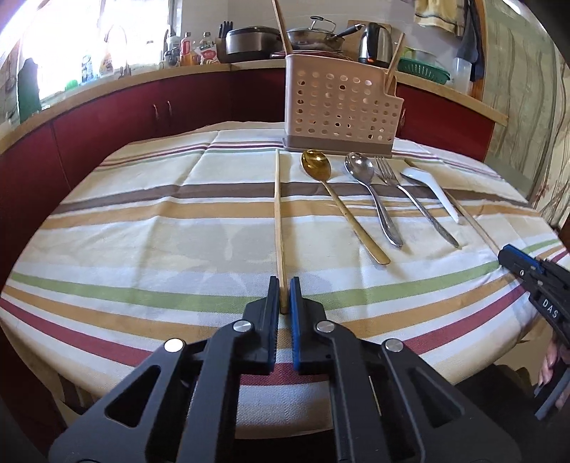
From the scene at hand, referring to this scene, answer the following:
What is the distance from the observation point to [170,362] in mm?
56

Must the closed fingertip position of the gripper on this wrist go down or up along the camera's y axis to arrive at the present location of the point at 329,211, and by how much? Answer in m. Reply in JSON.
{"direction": "up", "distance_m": 0.052}

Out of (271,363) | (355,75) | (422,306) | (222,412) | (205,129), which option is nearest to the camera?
(222,412)

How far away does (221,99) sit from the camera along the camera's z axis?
84.4 cm

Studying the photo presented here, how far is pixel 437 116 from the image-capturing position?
1.740ft

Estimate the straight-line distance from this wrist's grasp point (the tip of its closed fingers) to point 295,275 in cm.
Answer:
1.5

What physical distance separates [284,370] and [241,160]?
25.4cm

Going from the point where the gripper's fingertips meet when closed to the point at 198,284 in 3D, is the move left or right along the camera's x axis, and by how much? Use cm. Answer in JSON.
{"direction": "left", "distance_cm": 5.6}

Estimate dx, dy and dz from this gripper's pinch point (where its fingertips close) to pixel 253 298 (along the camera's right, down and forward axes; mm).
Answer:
(-19, 7, -3)

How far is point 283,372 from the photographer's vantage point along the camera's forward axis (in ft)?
0.308

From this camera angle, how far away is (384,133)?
30.2 cm

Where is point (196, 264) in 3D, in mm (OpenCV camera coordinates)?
(-63, 24, 146)

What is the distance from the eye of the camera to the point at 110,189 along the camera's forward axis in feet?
0.747

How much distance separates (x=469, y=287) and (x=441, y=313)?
0.159 feet

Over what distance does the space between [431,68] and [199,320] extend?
1.117m

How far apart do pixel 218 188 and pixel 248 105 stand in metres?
0.845

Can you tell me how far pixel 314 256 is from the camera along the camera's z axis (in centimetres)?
15.6

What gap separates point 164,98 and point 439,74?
1133 mm

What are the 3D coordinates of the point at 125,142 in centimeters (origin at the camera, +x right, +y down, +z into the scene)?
(-52.8, -28.9, 54.6)

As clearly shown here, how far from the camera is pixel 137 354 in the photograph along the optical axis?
0.294 feet

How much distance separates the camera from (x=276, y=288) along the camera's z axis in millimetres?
113

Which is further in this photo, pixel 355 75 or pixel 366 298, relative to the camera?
pixel 355 75

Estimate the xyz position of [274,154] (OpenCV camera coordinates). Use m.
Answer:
(-0.015, -0.109, 0.302)

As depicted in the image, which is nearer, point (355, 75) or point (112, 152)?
point (355, 75)

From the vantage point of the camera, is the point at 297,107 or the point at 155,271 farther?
the point at 297,107

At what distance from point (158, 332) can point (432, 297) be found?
0.182 m

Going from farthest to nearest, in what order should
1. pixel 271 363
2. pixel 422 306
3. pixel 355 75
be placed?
1. pixel 355 75
2. pixel 422 306
3. pixel 271 363
